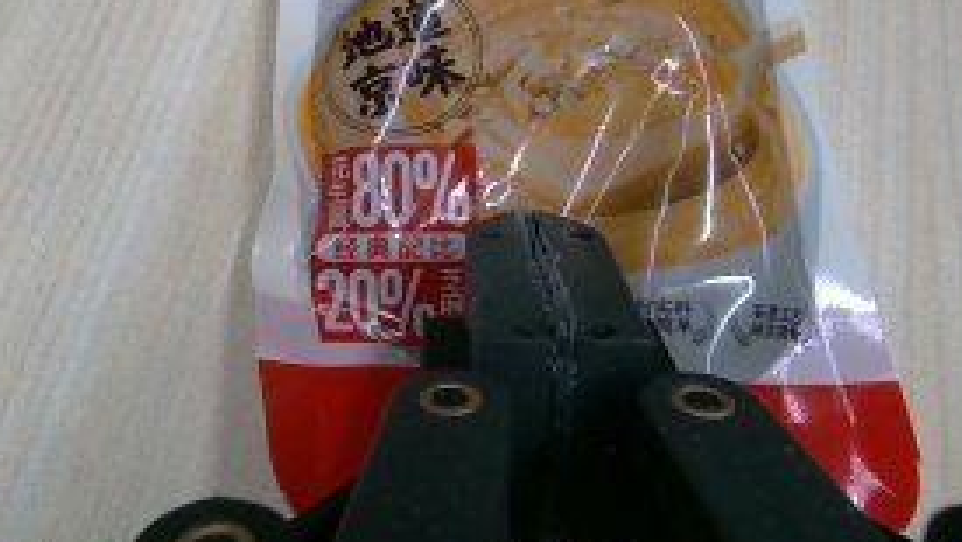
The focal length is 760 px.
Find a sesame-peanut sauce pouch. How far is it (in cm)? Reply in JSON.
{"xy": [561, 75], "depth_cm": 10.7}
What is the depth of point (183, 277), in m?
0.11
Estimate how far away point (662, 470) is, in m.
0.06
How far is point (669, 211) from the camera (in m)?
0.10
